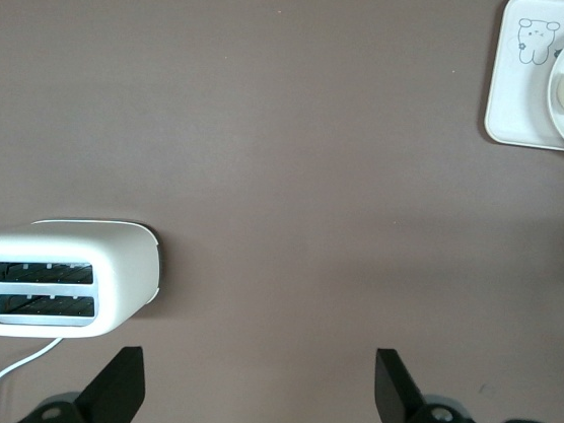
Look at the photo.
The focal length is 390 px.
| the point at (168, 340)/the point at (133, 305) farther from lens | point at (168, 340) |
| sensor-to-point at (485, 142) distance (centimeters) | 60 |
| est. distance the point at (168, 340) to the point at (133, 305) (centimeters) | 14 |
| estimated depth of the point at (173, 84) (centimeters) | 61 |
